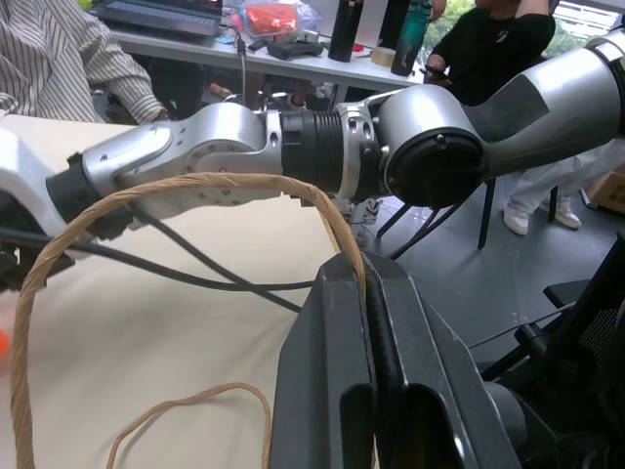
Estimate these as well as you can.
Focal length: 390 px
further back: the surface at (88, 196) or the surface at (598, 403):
the surface at (598, 403)
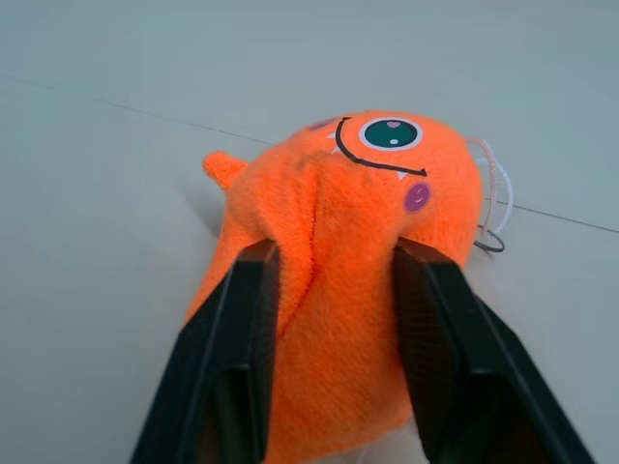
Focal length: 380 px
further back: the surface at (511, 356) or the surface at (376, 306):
the surface at (376, 306)
